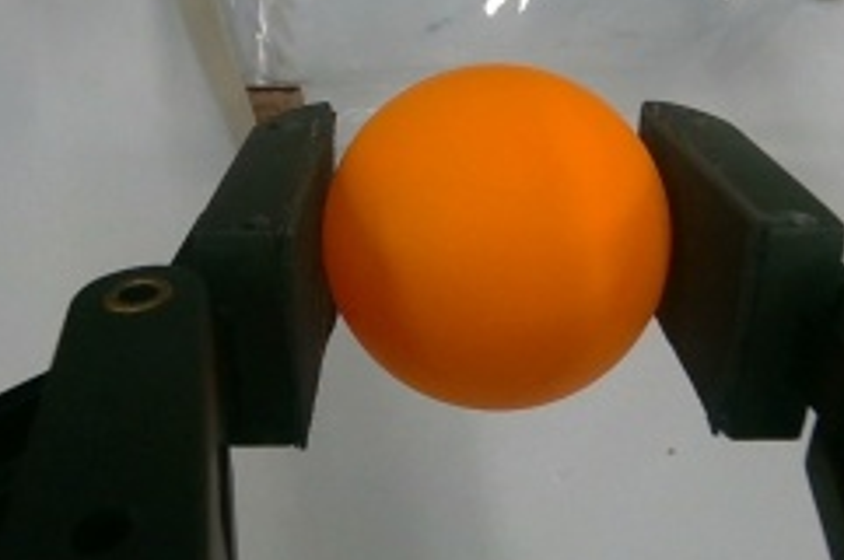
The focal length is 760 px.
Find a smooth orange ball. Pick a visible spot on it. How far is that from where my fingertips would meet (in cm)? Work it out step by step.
Where the fingertips would meet: pixel (493, 226), depth ≈ 11.2 cm
Smooth orange ball: pixel (499, 229), depth ≈ 8.3 cm
Ahead = object depth - fingertip depth = 8.3 - 11.2 = -2.9 cm
Right of the fingertips ≈ -0.2 cm
Down from the fingertips ≈ -0.1 cm
Straight-line distance = sqrt(ahead^2 + right^2 + down^2) = sqrt((-2.9)^2 + (-0.2)^2 + (-0.1)^2) = 2.9 cm
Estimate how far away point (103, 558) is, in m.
0.046
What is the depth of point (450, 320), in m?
0.084
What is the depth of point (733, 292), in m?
0.078
